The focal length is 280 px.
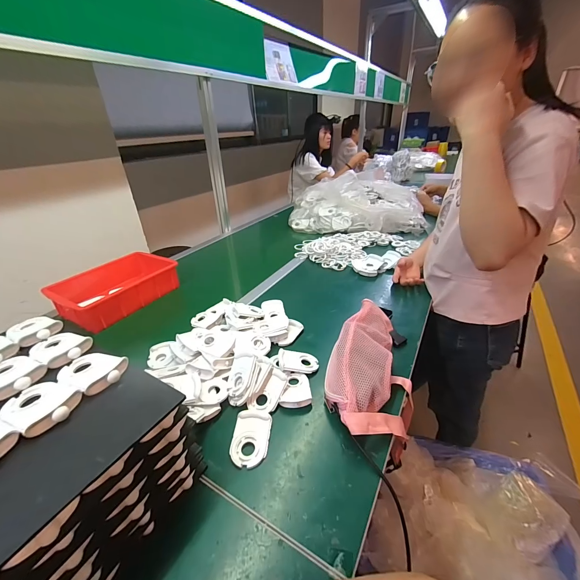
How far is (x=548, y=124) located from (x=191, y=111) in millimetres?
2049

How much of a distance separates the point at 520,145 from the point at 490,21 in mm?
224

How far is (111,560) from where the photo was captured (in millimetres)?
304

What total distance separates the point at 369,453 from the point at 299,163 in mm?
2147

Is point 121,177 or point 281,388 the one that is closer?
point 281,388

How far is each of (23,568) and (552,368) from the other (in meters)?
2.342

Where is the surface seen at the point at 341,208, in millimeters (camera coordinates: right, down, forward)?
(231, -367, 1291)

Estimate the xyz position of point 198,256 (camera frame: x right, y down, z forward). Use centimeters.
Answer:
(-41.3, -15.0, 128.7)

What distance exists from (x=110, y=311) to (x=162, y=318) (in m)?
0.129

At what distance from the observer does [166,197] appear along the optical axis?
2081 mm

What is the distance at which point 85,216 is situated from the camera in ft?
3.679

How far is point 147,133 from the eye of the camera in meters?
1.868

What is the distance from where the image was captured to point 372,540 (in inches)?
30.90

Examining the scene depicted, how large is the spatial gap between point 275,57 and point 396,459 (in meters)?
1.669

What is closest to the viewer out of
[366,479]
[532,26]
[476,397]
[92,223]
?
[366,479]

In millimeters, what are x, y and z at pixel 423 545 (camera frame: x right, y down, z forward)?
(337, 647, 721)

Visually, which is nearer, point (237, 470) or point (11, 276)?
point (237, 470)

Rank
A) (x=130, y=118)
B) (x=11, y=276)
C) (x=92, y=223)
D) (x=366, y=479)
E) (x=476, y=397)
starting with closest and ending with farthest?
1. (x=366, y=479)
2. (x=476, y=397)
3. (x=11, y=276)
4. (x=92, y=223)
5. (x=130, y=118)

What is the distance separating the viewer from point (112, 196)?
118.9 centimetres

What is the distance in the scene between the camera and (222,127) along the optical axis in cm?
247.5

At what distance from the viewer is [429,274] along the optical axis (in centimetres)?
80.1

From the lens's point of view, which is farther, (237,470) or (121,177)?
(121,177)

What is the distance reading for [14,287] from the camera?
3.298 ft
